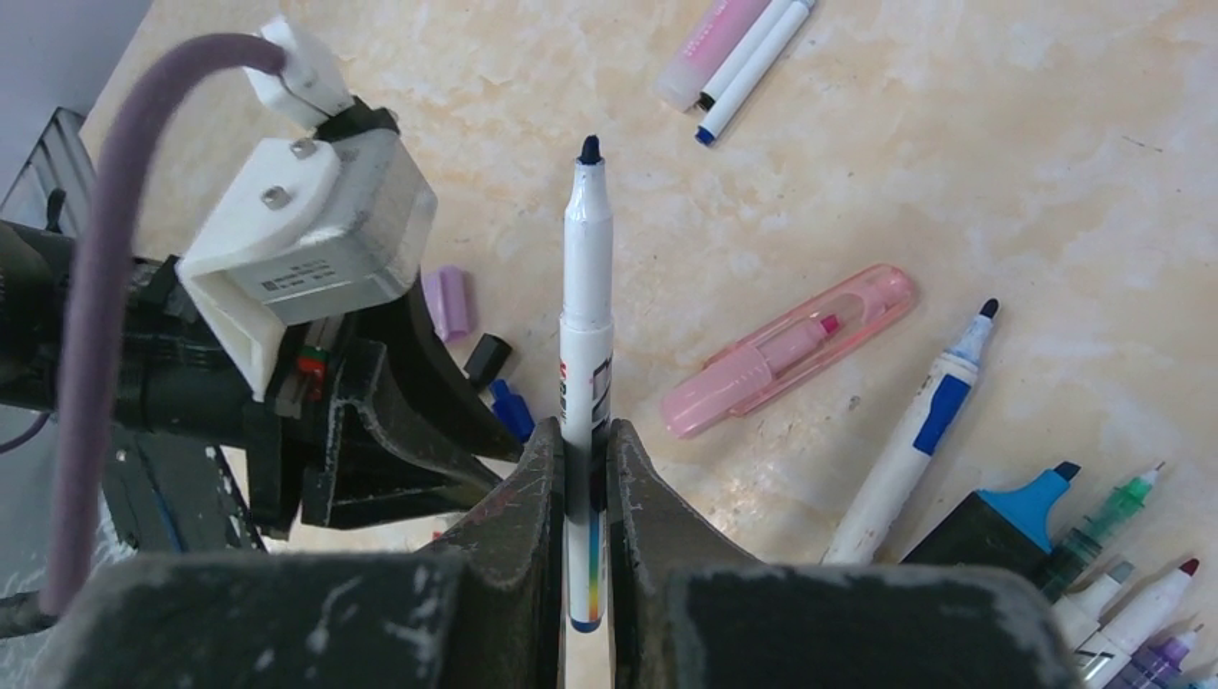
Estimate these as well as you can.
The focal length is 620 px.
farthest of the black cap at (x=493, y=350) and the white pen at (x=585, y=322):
black cap
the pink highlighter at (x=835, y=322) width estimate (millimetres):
26
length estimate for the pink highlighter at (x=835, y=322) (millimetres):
108
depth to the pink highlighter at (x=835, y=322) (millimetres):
239
